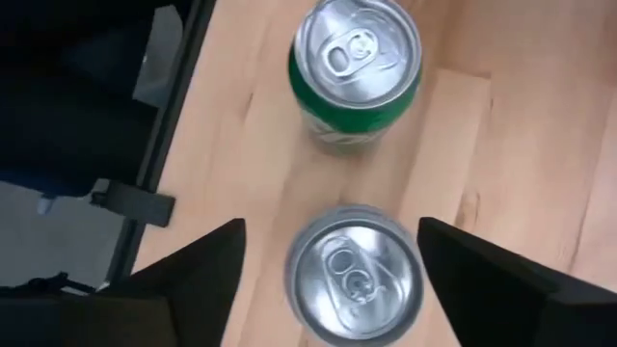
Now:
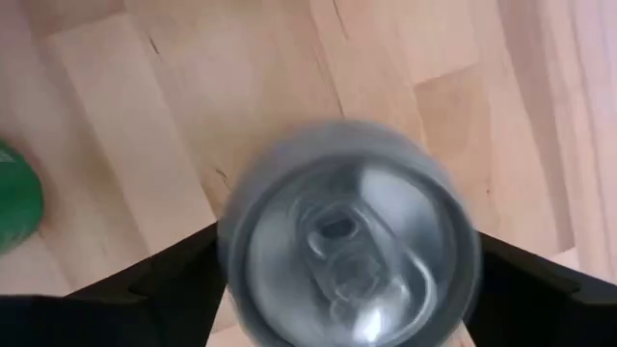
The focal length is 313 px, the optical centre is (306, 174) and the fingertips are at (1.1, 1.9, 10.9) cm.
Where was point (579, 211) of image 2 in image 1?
out of view
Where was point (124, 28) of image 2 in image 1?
[481, 88]
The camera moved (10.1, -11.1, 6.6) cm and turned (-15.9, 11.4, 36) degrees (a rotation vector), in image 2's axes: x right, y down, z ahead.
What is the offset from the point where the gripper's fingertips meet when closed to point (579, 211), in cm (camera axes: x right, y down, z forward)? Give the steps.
Match in image 1: out of view, so can't triangulate
Estimated depth ~ 22.3 cm
Right of the camera ~ 19.8 cm
Down from the camera ~ 2.7 cm
Offset = (right, down, depth) - fingertips = (19.8, 2.7, 22.3) - (1.1, 1.9, 10.9) = (18.7, 0.8, 11.4) cm
If I closed now, would that point be between the fingertips? no
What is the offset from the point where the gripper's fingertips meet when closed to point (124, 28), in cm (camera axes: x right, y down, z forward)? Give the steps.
Match in image 1: (481, 88)
Lens distortion: small
Corrected for the turn = (481, 88) rotated by (15.9, -11.4, -36) degrees = (315, -81)
Parallax in x = 315 - 124 = 191 px
Pixels from centre = 315 - 306 = 9 px
Depth = (focal length * move right - pixels from centre * move ahead) / parallax = (313 * 10.1 - 9 * 6.6) / 191 = (3161.3 - 59.4) / 191 = 3101.9 / 191 = 16.2 cm
Right of the camera ~ -9.5 cm
Down from the camera ~ -7.7 cm
Offset = (right, down, depth) - fingertips = (-9.5, -7.7, 16.2) - (1.1, 1.9, 10.9) = (-10.6, -9.6, 5.3) cm
If I closed now, would that point be between the fingertips? no
